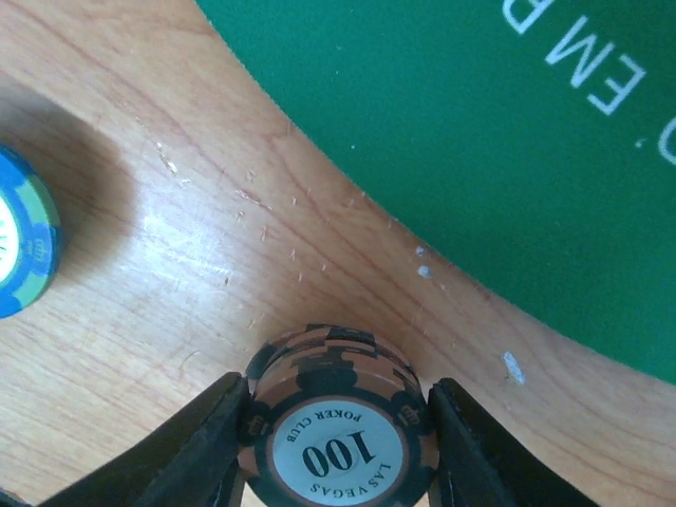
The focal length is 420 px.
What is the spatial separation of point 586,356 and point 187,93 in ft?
0.37

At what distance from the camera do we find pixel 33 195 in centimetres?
7.9

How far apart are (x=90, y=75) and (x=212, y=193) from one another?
0.04 m

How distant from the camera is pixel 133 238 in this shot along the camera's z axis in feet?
0.32

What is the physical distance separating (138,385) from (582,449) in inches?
4.74

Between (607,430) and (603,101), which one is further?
(607,430)

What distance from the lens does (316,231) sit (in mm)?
96

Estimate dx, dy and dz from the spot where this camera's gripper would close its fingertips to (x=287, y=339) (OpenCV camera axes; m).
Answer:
(-0.013, -0.013, 0.002)

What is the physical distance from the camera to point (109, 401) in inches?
4.38

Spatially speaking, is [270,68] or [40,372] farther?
[40,372]

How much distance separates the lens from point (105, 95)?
0.09 m

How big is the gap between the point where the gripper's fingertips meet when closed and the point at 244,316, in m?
0.03

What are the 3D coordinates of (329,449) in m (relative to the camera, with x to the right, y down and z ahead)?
(-0.002, 0.039, 0.082)

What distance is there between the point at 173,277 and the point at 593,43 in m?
0.10

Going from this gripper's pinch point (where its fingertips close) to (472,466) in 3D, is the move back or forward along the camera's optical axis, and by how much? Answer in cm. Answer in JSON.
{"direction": "back", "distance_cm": 3.1}

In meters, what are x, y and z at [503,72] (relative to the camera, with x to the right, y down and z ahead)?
(0.033, -0.037, 0.083)

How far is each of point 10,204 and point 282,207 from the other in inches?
2.09

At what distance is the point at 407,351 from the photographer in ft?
0.34

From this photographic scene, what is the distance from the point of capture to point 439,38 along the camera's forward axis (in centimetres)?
8.2

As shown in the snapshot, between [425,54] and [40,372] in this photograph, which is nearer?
[425,54]

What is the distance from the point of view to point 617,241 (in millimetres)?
92

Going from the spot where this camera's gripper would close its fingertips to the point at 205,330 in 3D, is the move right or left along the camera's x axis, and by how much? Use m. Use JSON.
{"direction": "left", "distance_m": 0.035}

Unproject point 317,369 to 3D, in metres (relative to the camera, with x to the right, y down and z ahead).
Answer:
(-0.004, 0.022, 0.079)

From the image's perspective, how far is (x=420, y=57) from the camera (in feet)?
0.27

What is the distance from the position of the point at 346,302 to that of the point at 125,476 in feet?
0.19
